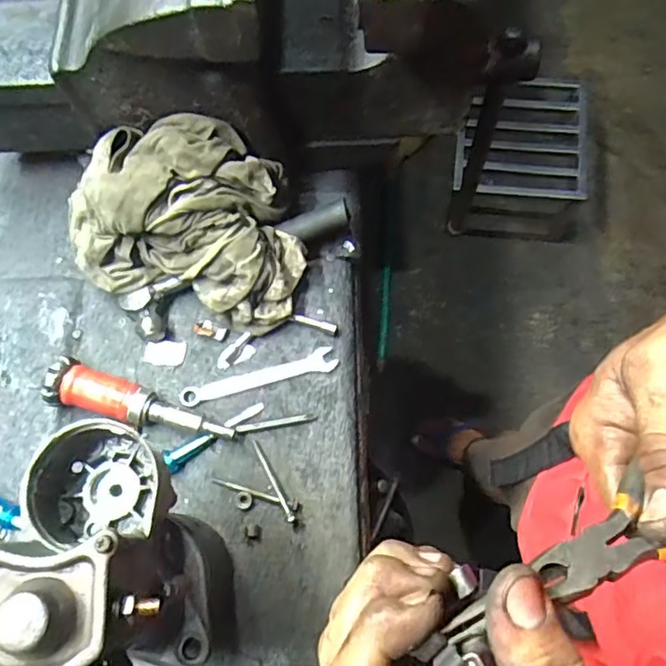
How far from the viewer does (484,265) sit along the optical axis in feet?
5.189

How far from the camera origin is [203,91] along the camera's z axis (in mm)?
497

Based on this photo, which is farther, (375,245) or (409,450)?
(375,245)

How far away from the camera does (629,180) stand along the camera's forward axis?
5.559 feet

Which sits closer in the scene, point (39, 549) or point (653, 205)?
point (39, 549)

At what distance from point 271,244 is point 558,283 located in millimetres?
1206

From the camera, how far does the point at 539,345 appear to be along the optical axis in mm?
1515

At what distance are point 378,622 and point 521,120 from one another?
150.6 cm

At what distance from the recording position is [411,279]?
155.4 cm

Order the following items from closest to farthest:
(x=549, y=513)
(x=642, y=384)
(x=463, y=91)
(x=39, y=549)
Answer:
(x=642, y=384), (x=39, y=549), (x=549, y=513), (x=463, y=91)

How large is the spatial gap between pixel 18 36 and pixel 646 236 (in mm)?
1563

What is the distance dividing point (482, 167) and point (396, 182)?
218 millimetres

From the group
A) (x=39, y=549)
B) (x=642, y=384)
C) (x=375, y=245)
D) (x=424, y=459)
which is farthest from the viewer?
(x=375, y=245)

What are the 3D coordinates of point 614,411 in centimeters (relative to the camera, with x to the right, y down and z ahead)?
(11.5, 3.2, 23.8)

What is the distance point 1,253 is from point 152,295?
0.206m

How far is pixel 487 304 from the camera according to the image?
1552mm

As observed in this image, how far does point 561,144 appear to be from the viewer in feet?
4.822

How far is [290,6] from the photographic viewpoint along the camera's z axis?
535 mm

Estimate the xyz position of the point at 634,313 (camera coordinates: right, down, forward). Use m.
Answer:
(0.799, -0.050, 1.538)

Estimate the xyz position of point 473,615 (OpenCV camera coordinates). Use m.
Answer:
(0.047, 0.094, 0.193)

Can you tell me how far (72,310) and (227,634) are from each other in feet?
1.183

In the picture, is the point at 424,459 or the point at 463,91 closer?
the point at 463,91

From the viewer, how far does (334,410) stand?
1.882ft
